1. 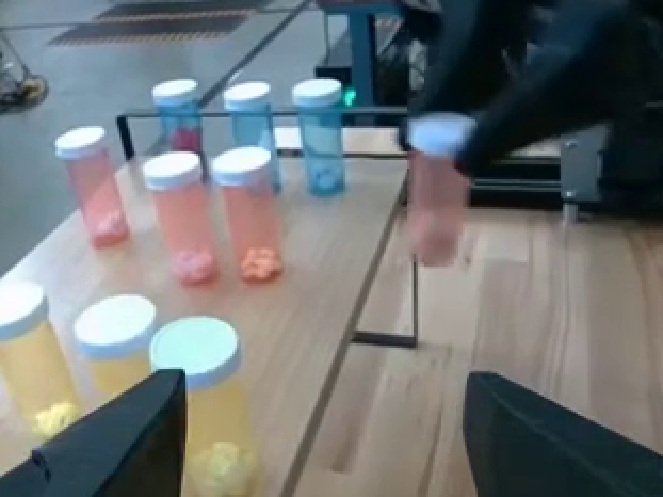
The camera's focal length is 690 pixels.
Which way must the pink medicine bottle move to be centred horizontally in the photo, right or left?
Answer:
Right
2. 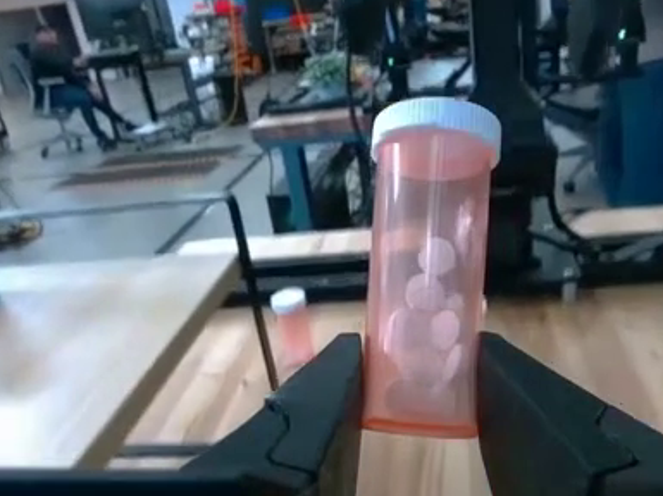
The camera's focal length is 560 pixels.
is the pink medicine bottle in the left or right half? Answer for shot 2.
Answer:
Right
